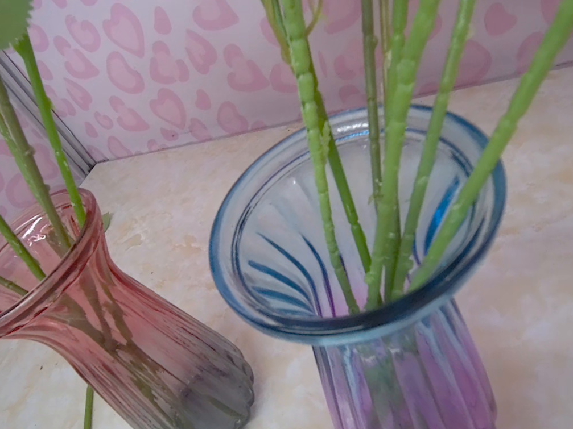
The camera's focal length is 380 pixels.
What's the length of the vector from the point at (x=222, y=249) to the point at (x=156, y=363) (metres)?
0.155m.
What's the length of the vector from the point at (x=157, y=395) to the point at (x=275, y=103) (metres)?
0.503m.
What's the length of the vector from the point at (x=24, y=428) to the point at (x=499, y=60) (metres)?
0.723m.
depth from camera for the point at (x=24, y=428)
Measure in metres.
0.412m.
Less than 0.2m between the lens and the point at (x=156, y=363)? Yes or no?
No.
